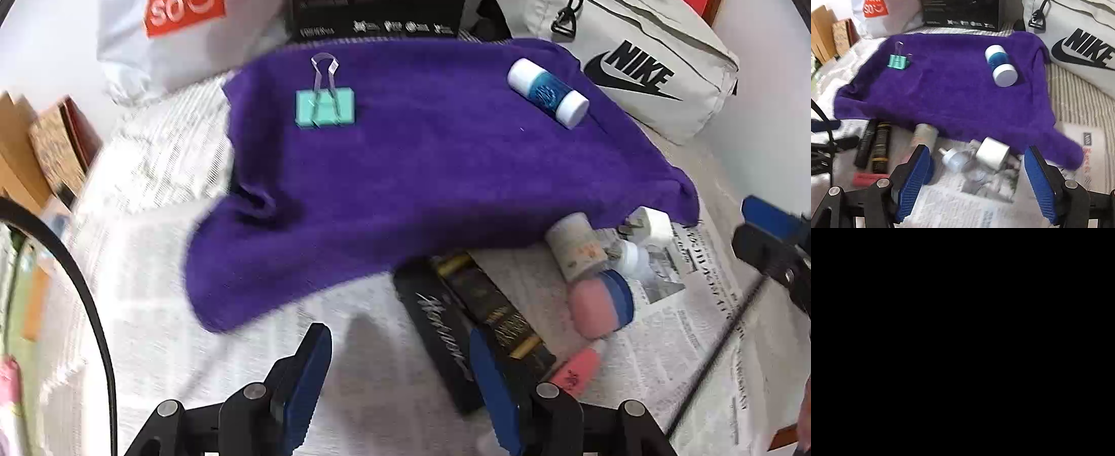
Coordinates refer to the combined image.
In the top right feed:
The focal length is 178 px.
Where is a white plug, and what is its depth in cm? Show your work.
Location: (992, 153)
Endpoints: (986, 165), (999, 141)
Apparent size = sqrt((999 - 986)^2 + (165 - 141)^2) = 27 px
True size: about 3.0 cm
Depth = focal length * true size / apparent size = 178 * 3.0 / 27 = 19.8 cm
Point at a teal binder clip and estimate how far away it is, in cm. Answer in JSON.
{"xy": [898, 62], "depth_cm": 32.3}
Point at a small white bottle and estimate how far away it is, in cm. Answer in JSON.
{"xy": [953, 160], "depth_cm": 18.8}
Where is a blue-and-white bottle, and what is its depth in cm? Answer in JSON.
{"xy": [1000, 66], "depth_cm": 26.3}
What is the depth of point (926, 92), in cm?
28.1
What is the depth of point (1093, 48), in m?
0.239
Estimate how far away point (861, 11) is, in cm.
37.0
